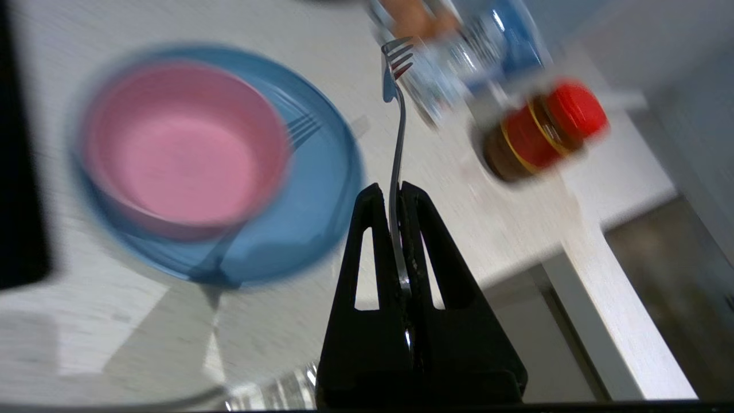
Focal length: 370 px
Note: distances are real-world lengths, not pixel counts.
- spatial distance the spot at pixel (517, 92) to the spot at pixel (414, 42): 19.4 cm
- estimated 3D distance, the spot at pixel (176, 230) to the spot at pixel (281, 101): 17.5 cm
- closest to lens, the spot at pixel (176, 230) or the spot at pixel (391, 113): the spot at pixel (176, 230)
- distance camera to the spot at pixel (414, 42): 48.9 cm
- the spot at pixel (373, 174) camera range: 38.4 cm
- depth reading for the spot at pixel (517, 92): 57.2 cm
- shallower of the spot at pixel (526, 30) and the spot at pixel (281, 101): the spot at pixel (281, 101)
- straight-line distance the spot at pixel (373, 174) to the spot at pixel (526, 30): 30.9 cm
